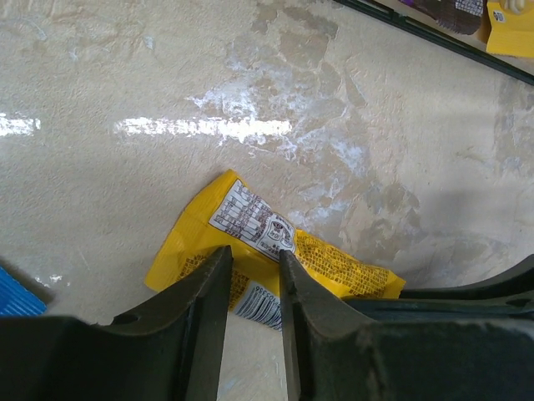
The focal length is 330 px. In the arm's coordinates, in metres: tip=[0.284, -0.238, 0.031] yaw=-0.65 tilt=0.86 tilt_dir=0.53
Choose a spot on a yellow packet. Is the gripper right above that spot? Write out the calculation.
Yellow packet: at (225, 215)
Spot straight below the gripper: (249, 254)
Error right in the image ≈ -0.011 m
Error up in the image ≈ 0.019 m
Image right, in the arm's axes = (cos(yaw), sin(yaw)) = (cos(-0.65), sin(-0.65)) = (0.796, -0.605)
Image up, in the arm's axes = (-sin(yaw), cos(yaw)) = (0.605, 0.796)
Move = error right · image right + error up · image up = -0.011 · (0.796, -0.605) + 0.019 · (0.605, 0.796) = (0.003, 0.022) m
Goal = tip + move = (0.284, -0.238) + (0.003, 0.022) = (0.287, -0.216) m
Length of the move = √(0.003² + 0.022²) = 0.022 m
Lined up (within 0.02 m)? 0.022 ≥ 0.02, so no
